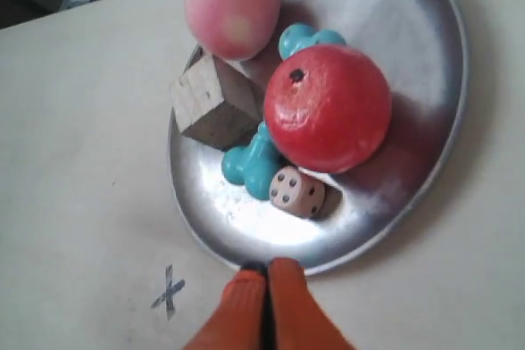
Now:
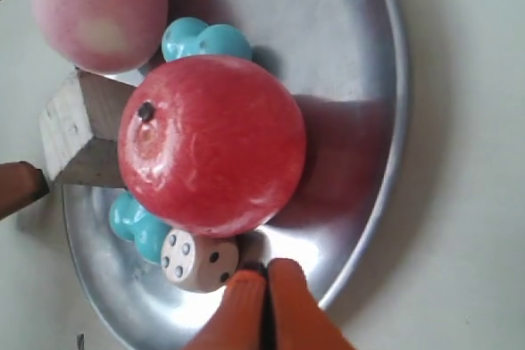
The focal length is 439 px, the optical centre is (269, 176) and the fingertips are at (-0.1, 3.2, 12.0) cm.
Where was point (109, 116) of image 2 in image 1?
[231, 89]
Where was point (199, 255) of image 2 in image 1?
[304, 186]
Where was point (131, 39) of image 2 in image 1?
[255, 36]
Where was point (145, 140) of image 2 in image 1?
[293, 94]
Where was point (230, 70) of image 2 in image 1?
[355, 55]
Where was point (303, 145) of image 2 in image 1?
[388, 119]
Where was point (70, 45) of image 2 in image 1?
[214, 34]
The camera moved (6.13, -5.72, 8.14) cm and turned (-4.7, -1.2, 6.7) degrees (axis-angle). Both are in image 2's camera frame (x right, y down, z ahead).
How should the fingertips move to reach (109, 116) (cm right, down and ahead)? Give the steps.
Match in image 1: (231, 89)
Lens distortion: small
With the camera's turn undone = (231, 89) rotated by (4.7, 1.2, -6.7) degrees = (227, 56)
Disparity in x = 227 - 109 = 118 px
Pixels from centre = 227 - 269 = -42 px
Depth = (focal length * move right - pixels from centre * move ahead) / disparity = (439 * 6.13 - (-42) * 8.14) / 118 = (2691.07 - (-341.88)) / 118 = 3032.95 / 118 = 25.7 cm
Right of the camera = (x - centre x) * depth / focal length = (109 - 269) * 25.7 / 439 = -9.4 cm
Down from the camera = (y - centre y) * depth / focal length = (116 - 176) * 25.7 / 439 = -3.5 cm
From the fingertips = (right, down, depth) - fingertips = (-9.4, -3.5, 25.7) - (-0.1, 3.2, 12.0) = (-9.3, -6.7, 13.7) cm
Between the fingers? no
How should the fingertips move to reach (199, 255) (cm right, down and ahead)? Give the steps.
Match in image 1: (304, 186)
Lens distortion: small
With the camera's turn undone = (304, 186) rotated by (4.7, 1.2, -6.7) degrees = (312, 145)
Disparity in x = 312 - 199 = 113 px
Pixels from centre = 312 - 269 = 43 px
Depth = (focal length * move right - pixels from centre * move ahead) / disparity = (439 * 6.13 - 43 * 8.14) / 113 = (2691.07 - 350.02) / 113 = 2341.05 / 113 = 20.7 cm
Right of the camera = (x - centre x) * depth / focal length = (199 - 269) * 20.7 / 439 = -3.3 cm
Down from the camera = (y - centre y) * depth / focal length = (255 - 176) * 20.7 / 439 = 3.7 cm
From the fingertips = (right, down, depth) - fingertips = (-3.3, 3.7, 20.7) - (-0.1, 3.2, 12.0) = (-3.2, 0.5, 8.7) cm
Between the fingers? no
